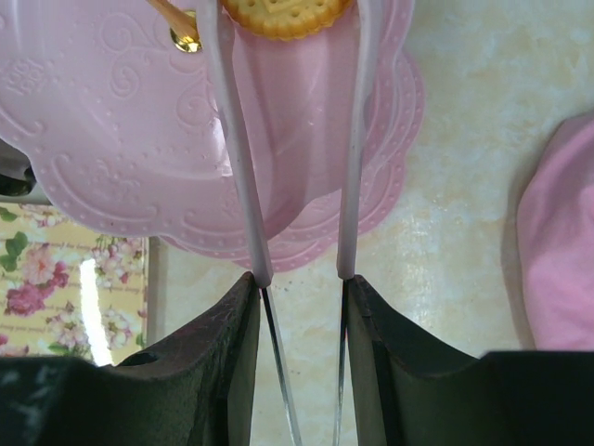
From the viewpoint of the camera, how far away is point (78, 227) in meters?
0.364

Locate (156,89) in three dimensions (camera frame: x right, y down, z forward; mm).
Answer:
(-50, -47, 145)

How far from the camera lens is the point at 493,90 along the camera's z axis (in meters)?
0.336

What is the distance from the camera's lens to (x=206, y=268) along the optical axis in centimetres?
36.0

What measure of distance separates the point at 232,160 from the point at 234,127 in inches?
0.40

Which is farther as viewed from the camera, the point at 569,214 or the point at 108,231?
the point at 569,214

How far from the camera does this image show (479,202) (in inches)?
13.38

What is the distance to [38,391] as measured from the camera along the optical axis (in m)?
0.033

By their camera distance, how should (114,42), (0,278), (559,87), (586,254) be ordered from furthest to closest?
1. (0,278)
2. (559,87)
3. (586,254)
4. (114,42)

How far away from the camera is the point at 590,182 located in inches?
10.92

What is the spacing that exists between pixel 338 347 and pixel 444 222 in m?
0.143

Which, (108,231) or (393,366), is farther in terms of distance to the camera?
(108,231)

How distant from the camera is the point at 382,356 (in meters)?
0.077

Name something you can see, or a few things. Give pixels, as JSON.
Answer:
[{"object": "round orange biscuit", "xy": [287, 14]}]

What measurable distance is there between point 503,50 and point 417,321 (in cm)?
24.5

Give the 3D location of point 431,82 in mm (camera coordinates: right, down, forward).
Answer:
(116, -121, 339)

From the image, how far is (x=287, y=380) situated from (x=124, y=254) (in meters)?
0.183

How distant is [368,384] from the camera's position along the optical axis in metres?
0.091
